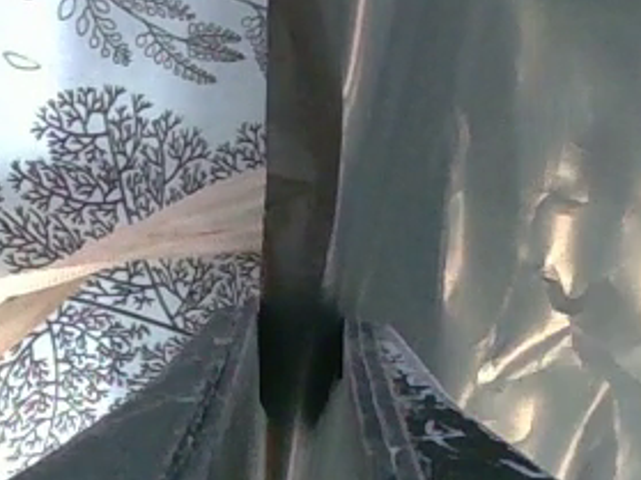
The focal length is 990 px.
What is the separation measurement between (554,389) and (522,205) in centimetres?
4.5

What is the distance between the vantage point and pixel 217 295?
203 mm

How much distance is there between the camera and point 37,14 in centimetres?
17.3

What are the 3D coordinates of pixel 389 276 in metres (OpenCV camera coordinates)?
(0.015, 0.008, 0.212)

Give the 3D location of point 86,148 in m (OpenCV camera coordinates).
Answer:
(-0.043, -0.017, 0.182)

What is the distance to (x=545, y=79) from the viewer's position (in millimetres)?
215

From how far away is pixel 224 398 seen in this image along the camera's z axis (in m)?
0.110

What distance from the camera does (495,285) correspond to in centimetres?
22.2

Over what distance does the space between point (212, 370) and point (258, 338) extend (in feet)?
0.121

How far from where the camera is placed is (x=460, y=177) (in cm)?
21.4

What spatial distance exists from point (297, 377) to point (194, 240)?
0.054m

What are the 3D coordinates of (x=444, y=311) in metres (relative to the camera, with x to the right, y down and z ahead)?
(0.027, 0.016, 0.220)

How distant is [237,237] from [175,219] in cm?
1.5

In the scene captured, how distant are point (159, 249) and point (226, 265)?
0.016 metres

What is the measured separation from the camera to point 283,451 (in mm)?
153

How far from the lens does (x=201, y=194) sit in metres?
0.197

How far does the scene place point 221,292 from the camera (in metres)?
0.204
